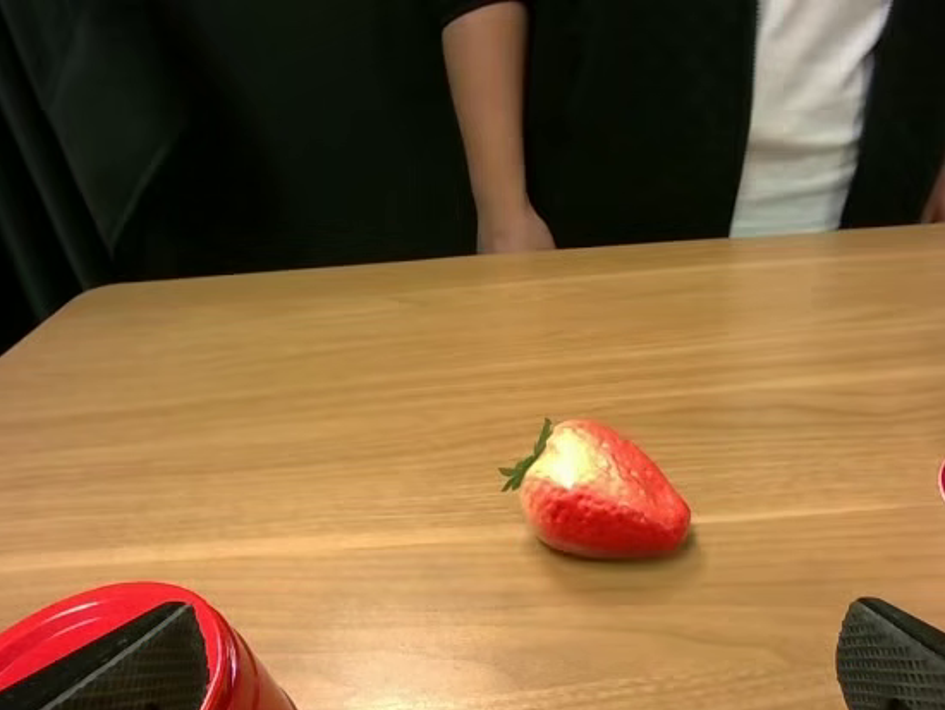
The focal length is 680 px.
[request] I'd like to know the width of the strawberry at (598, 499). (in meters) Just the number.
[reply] 0.069
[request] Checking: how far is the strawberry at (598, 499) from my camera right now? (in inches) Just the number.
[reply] 11.0
